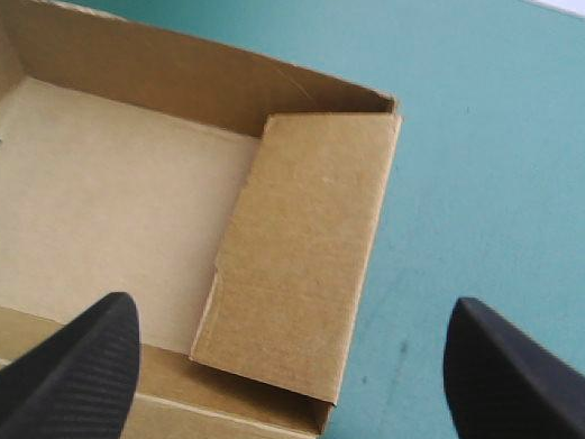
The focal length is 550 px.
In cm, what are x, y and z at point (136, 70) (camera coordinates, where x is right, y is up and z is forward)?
(-11.5, 11.1, 40.5)

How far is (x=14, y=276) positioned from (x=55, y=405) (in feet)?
1.18

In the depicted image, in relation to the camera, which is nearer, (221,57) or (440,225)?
(221,57)

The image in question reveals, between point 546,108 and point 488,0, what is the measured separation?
0.406ft

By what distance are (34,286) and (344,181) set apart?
237 mm

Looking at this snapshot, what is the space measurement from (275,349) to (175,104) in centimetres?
22.8

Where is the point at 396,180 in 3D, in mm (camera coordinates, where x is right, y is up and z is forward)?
(88, 33, 466)

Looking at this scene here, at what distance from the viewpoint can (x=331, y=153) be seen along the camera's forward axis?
0.35 metres

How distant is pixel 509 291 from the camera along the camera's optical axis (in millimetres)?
446

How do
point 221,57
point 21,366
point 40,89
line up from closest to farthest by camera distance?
point 21,366, point 221,57, point 40,89

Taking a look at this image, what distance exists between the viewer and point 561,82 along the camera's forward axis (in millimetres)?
516

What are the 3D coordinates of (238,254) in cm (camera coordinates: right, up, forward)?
(-3.3, -2.1, 34.0)

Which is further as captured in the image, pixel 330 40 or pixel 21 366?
pixel 330 40

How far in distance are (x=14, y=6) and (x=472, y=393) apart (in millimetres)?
382

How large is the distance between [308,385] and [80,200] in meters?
0.24

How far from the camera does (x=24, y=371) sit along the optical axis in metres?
0.09

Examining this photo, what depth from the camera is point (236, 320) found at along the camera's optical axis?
31.7 cm

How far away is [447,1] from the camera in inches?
20.97

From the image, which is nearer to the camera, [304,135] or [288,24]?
[304,135]

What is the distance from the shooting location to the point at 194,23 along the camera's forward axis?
496 millimetres

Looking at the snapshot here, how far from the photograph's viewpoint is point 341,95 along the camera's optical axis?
0.37m

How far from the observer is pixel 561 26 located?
53.7 cm

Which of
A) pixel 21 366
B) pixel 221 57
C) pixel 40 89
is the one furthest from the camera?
pixel 40 89
